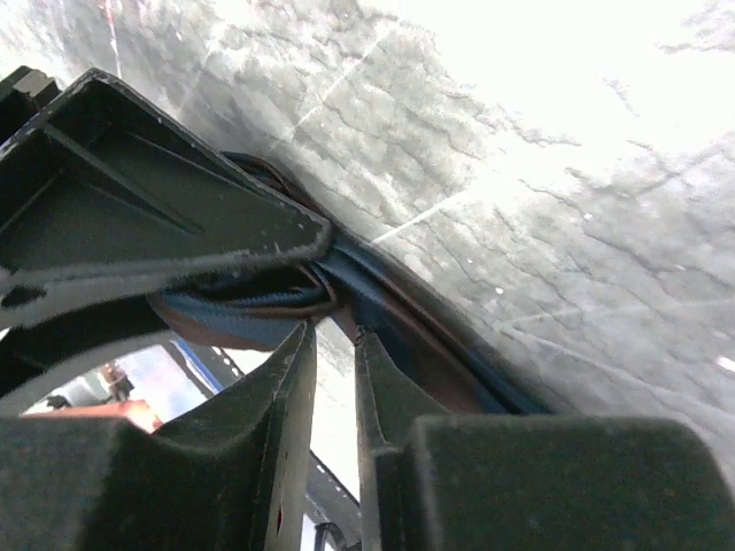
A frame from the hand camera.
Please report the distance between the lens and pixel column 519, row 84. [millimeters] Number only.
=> 92
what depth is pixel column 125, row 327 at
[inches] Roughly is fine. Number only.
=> 6
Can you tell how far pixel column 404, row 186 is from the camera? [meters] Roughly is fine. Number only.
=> 0.13
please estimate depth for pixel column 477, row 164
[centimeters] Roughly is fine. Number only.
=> 11
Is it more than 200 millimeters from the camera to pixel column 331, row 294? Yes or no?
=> No
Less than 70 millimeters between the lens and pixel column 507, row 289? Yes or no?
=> No
